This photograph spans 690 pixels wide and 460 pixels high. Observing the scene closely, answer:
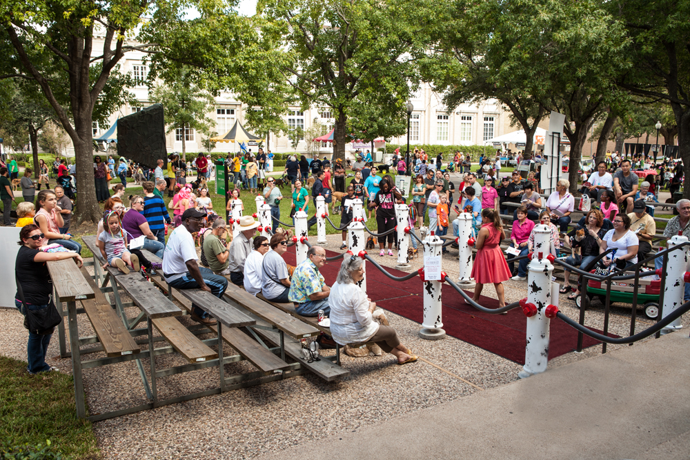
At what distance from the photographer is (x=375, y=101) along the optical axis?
24469 millimetres

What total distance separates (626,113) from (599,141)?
961cm

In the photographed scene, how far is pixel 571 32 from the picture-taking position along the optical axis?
15.5m

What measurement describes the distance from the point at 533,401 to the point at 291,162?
751 inches

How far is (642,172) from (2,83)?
2959cm

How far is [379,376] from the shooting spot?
229 inches

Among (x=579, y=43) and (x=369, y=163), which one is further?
(x=369, y=163)

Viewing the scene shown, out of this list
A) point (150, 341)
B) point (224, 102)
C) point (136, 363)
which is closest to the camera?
point (150, 341)

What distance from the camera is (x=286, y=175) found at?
26.8 metres

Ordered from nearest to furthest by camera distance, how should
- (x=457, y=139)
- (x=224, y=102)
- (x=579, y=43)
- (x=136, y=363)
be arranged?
(x=136, y=363) → (x=579, y=43) → (x=224, y=102) → (x=457, y=139)

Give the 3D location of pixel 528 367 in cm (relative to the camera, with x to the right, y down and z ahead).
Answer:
(199, 150, 565)

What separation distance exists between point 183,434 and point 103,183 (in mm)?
19366

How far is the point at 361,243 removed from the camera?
404 inches

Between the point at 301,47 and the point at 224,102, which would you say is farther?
the point at 224,102

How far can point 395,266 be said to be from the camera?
37.5 ft

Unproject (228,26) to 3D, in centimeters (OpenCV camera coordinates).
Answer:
(-350, -608, 1552)

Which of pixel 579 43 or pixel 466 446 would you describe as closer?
pixel 466 446

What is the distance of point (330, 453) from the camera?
4133mm

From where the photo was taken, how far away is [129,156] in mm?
21484

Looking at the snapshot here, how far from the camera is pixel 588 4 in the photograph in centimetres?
1630

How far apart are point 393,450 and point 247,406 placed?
174 cm

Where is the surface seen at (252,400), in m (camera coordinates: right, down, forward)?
(-0.95, 1.75, 5.34)

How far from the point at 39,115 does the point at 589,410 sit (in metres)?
34.2
